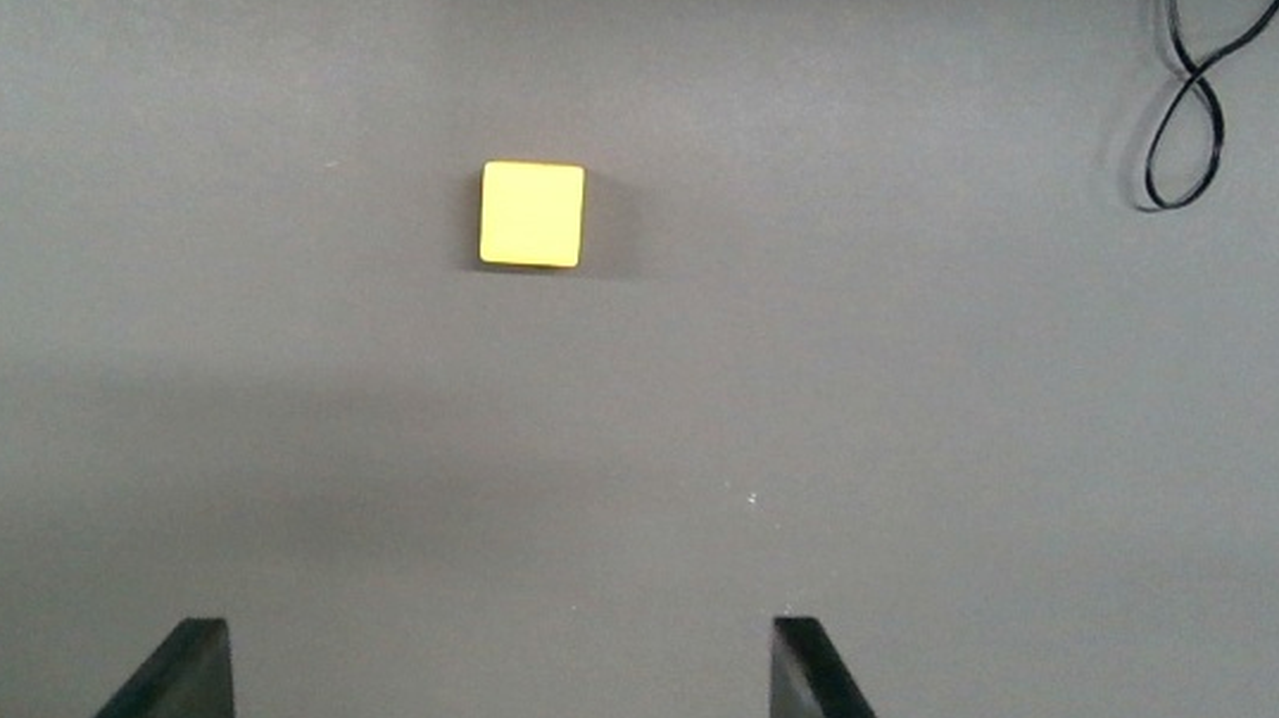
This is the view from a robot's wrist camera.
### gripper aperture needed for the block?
Somewhere near 55 mm.

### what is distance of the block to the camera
475 mm.

